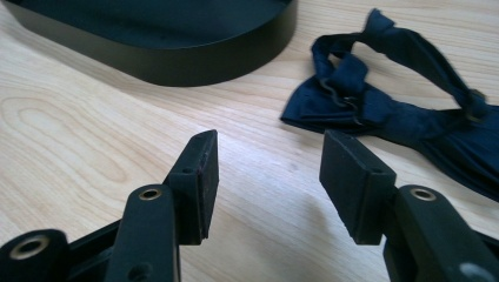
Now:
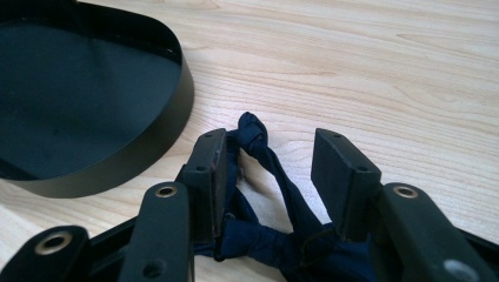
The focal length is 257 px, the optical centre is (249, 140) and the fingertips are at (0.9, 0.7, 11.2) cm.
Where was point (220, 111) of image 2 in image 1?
[324, 30]
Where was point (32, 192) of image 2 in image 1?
[144, 80]
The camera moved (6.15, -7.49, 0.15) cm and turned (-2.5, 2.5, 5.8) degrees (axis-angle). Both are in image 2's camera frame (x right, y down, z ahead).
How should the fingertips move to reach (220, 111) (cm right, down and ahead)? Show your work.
In image 1: (324, 30)
Lens distortion: small
Without the rotation = (324, 30) rotated by (2.5, -2.5, -5.8) degrees = (301, 11)
Shift in y = 11 - 111 = -100 px
Pixels from centre = 11 - 140 = -129 px
Depth = (focal length * move down - pixels from centre * move ahead) / shift = (257 * (-7.49) - (-129) * 0.15) / (-100) = (-1924.93 - (-19.35)) / (-100) = -1905.58 / (-100) = 19.1 cm
Right of the camera = (x - centre x) * depth / focal length = (220 - 249) * 19.1 / 257 = -2.2 cm
Down from the camera = (y - centre y) * depth / focal length = (111 - 140) * 19.1 / 257 = -2.2 cm
Offset = (right, down, depth) - fingertips = (-2.2, -2.2, 19.1) - (0.9, 0.7, 11.2) = (-3.1, -2.9, 7.9) cm
Is that point where the fingertips would close? no
